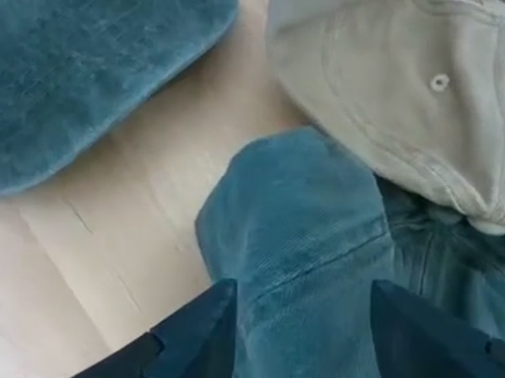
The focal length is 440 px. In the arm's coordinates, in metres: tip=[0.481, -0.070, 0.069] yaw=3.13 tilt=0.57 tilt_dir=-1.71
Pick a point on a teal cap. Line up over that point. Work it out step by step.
Teal cap: pixel (299, 255)
Going straight down, the gripper lands at: (290, 297)
Offset right in the picture ≈ 0.003 m
Offset up in the picture ≈ 0.012 m
Picture right, in the arm's axes = (cos(yaw), sin(yaw)) = (cos(3.13), sin(3.13)) = (-1.000, 0.012)
Picture up, in the arm's axes = (-sin(yaw), cos(yaw)) = (-0.012, -1.000)
Move = offset right × picture right + offset up × picture up = 0.003 × (-1.000, 0.012) + 0.012 × (-0.012, -1.000) = (-0.003, -0.012) m
New position = tip + move = (0.481, -0.070) + (-0.003, -0.012) = (0.478, -0.082) m
Distance to move = √((-0.003)² + (-0.012)²) = 0.012 m
Lined up before moving (within 0.02 m)? 0.012 < 0.02, so yes
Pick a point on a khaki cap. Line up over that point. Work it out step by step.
Khaki cap: pixel (473, 92)
Going straight down, the gripper lands at: (290, 297)
Offset right in the picture ≈ 0.085 m
Offset up in the picture ≈ 0.086 m
Picture right, in the arm's axes = (cos(yaw), sin(yaw)) = (cos(3.13), sin(3.13)) = (-1.000, 0.012)
Picture up, in the arm's axes = (-sin(yaw), cos(yaw)) = (-0.012, -1.000)
Move = offset right × picture right + offset up × picture up = 0.085 × (-1.000, 0.012) + 0.086 × (-0.012, -1.000) = (-0.086, -0.085) m
New position = tip + move = (0.481, -0.070) + (-0.086, -0.085) = (0.395, -0.155) m
Distance to move = √((-0.086)² + (-0.085)²) = 0.121 m
Lined up before moving (within 0.02 m)? 0.121 ≥ 0.02, so no
